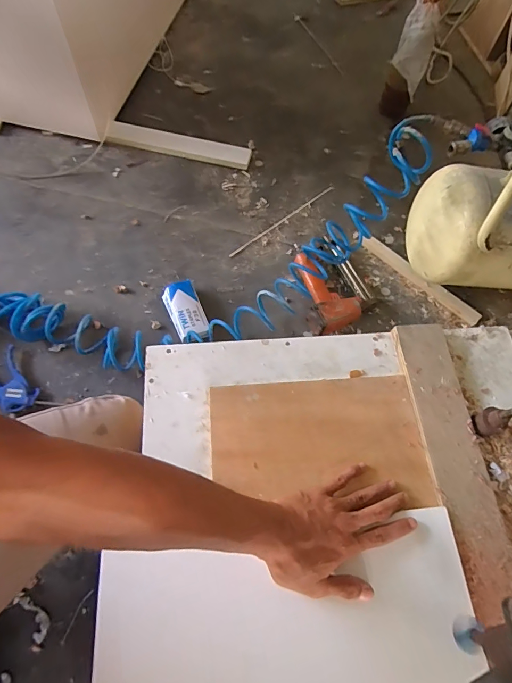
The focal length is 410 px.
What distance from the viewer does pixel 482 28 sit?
117.9cm

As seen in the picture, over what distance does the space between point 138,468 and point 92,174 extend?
0.912 metres

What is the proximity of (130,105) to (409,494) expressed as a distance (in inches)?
45.98

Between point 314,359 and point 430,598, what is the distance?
1.026 ft

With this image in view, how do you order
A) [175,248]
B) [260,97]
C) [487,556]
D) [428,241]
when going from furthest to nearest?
[260,97], [175,248], [428,241], [487,556]

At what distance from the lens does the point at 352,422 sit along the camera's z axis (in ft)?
1.776

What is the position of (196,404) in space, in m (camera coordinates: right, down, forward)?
(-0.079, 0.084, 0.552)

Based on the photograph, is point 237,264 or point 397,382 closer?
point 397,382

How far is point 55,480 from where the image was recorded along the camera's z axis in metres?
0.268

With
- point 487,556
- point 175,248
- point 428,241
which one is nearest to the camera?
point 487,556

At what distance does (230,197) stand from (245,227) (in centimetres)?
10.2

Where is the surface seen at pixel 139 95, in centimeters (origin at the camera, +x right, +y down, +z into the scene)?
(-32.6, -69.0, 113.1)

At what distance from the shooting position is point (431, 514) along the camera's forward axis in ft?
1.571

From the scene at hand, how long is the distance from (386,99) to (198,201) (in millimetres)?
599

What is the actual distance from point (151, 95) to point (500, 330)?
108.4 centimetres

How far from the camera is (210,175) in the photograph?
101.9cm

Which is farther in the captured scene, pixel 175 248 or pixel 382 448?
pixel 175 248

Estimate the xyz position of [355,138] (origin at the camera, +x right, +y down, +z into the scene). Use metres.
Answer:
(0.275, -0.559, 1.085)

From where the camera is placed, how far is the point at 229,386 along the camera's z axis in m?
0.556

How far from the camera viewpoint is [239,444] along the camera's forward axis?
1.718 feet

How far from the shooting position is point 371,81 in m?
1.146

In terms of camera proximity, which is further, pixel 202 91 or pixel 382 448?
pixel 202 91

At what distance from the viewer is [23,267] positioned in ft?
2.904
